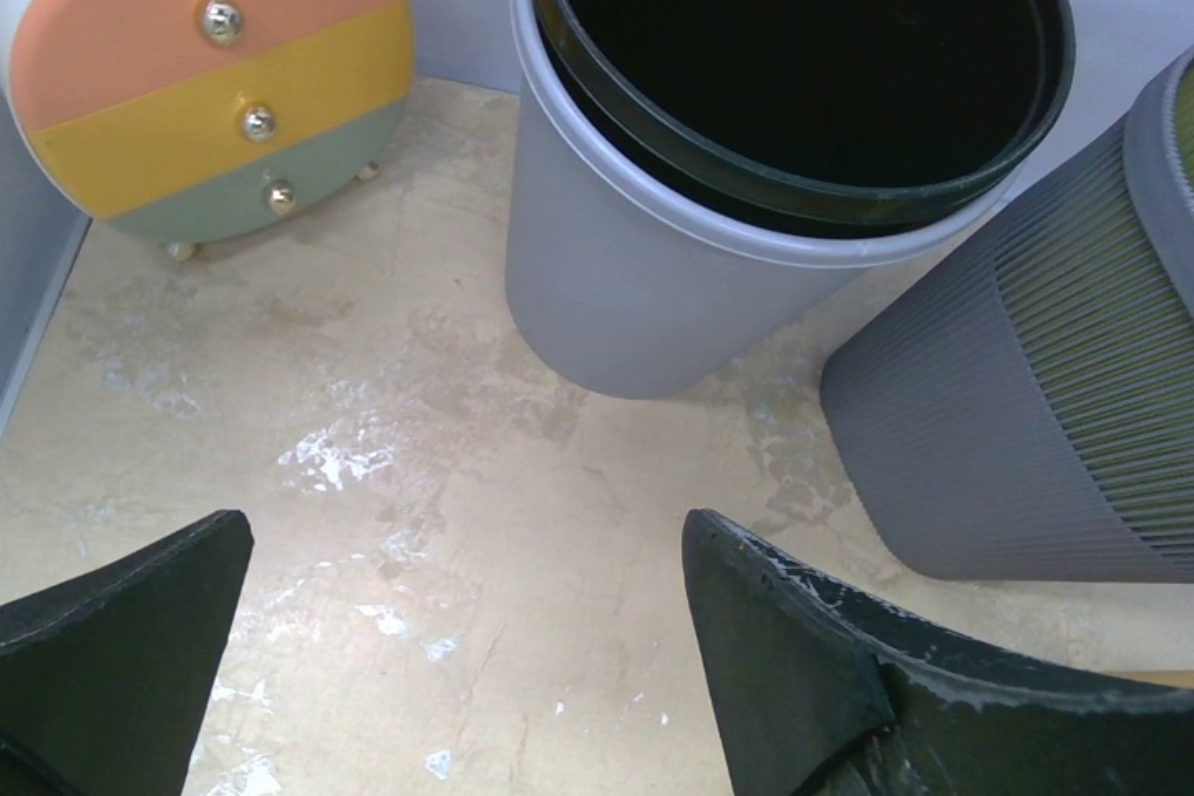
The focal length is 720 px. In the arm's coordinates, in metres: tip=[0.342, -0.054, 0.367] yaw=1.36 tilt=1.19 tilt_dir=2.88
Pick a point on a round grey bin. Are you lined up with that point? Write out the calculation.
Round grey bin: pixel (652, 286)
Spot straight below the gripper: (427, 618)
Offset right in the picture ≈ 0.100 m
Offset up in the picture ≈ 0.146 m
Picture right, in the arm's axes = (cos(yaw), sin(yaw)) = (cos(1.36), sin(1.36)) = (0.209, 0.978)
Picture up, in the arm's axes = (-sin(yaw), cos(yaw)) = (-0.978, 0.209)
Move = offset right · picture right + offset up · picture up = 0.100 · (0.209, 0.978) + 0.146 · (-0.978, 0.209) = (-0.122, 0.128) m
Goal = tip + move = (0.342, -0.054) + (-0.122, 0.128) = (0.220, 0.074) m
Distance to move = √((-0.122)² + 0.128²) = 0.177 m
Lined up (within 0.02 m)? 0.177 ≥ 0.02, so no
